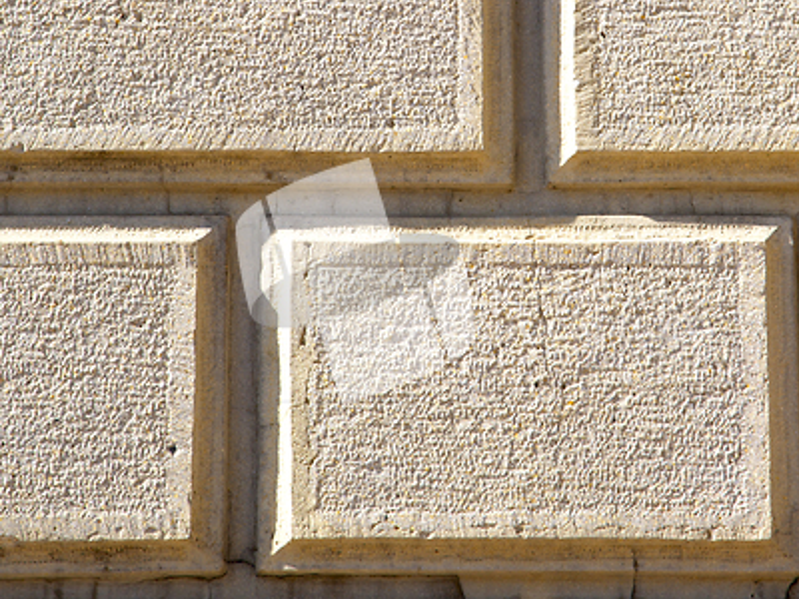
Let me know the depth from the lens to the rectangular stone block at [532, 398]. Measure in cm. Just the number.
150
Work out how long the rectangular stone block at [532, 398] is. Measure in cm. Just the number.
60
